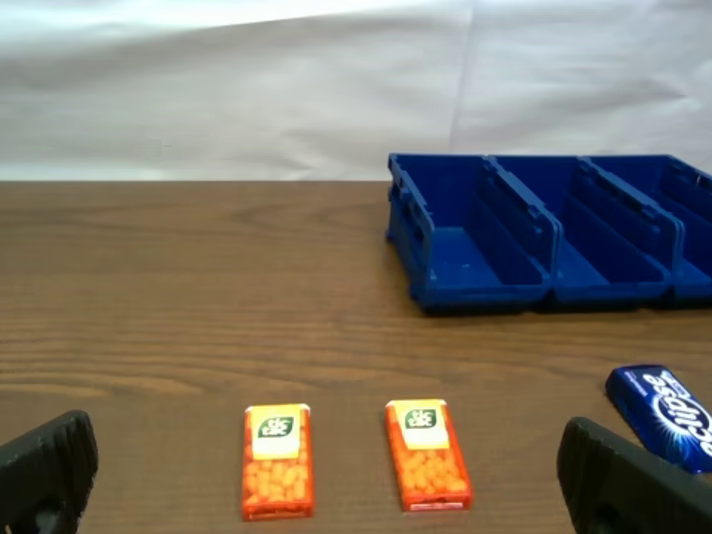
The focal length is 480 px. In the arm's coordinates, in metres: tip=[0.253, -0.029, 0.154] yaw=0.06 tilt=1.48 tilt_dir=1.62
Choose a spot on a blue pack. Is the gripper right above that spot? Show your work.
Blue pack: pixel (681, 435)
Going straight down, the gripper lands: below the picture
Offset right in the picture ≈ 0.203 m
Offset up in the picture ≈ 0.127 m
Picture right, in the arm's axes = (cos(yaw), sin(yaw)) = (cos(0.06), sin(0.06)) = (0.998, 0.060)
Picture up, in the arm's axes = (-sin(yaw), cos(yaw)) = (-0.060, 0.998)
Move = offset right × picture right + offset up × picture up = 0.203 × (0.998, 0.060) + 0.127 × (-0.060, 0.998) = (0.195, 0.139) m
Target = tip + move = (0.253, -0.029) + (0.195, 0.139) = (0.448, 0.110) m
Length of the move = √(0.195² + 0.139²) = 0.239 m
Lined up (within 0.02 m)? 0.239 ≥ 0.02, so no
